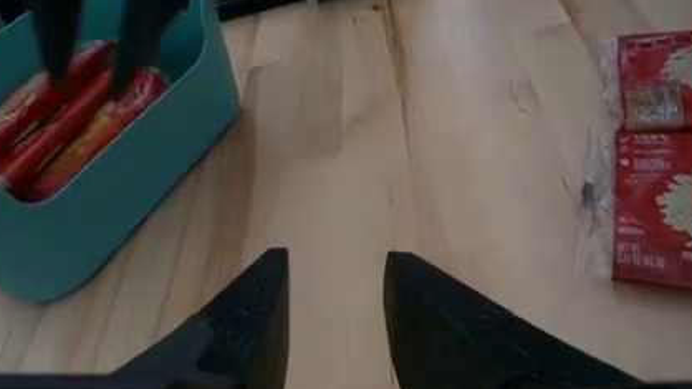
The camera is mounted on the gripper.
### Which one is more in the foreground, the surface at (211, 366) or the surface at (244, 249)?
The surface at (211, 366) is closest.

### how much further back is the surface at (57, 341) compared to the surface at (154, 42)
About 7.5 centimetres.

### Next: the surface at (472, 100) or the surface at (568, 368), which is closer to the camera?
The surface at (568, 368), by the look of it.

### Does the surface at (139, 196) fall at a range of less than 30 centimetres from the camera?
No.

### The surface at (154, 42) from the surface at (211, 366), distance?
Estimated: 22.7 centimetres.

